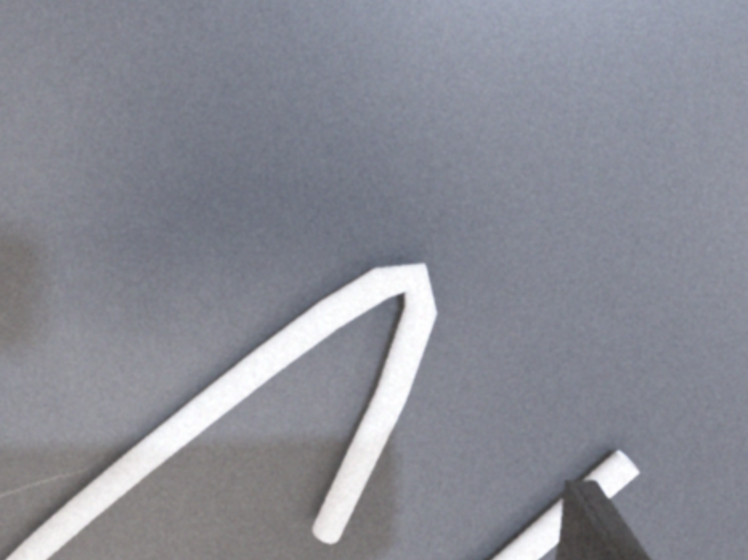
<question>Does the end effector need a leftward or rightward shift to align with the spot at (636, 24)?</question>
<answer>The answer is right.</answer>
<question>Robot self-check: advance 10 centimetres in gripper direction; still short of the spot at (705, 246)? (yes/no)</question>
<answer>No</answer>
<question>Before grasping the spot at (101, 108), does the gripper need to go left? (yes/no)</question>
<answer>Yes</answer>
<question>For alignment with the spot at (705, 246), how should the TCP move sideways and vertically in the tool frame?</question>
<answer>Shift it 9.7 centimetres right and 2.9 centimetres up.</answer>
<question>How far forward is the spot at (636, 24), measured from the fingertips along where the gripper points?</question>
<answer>Approximately 6.7 centimetres.</answer>
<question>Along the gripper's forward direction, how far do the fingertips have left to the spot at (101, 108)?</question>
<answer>6.9 centimetres or so.</answer>
